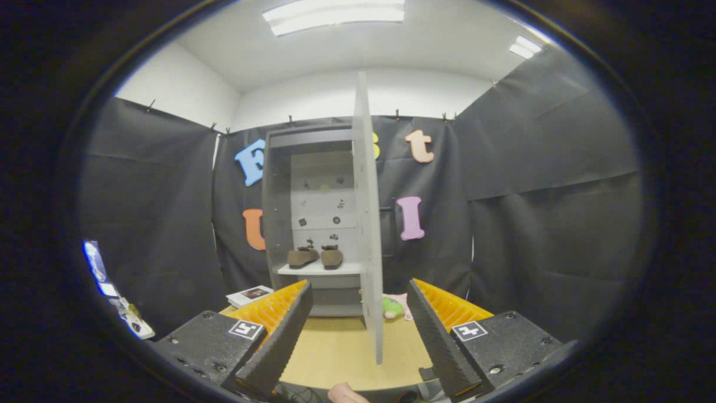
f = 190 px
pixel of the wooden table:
(342, 347)
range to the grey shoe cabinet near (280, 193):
0.83 m
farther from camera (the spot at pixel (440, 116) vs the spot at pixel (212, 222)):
the spot at pixel (440, 116)
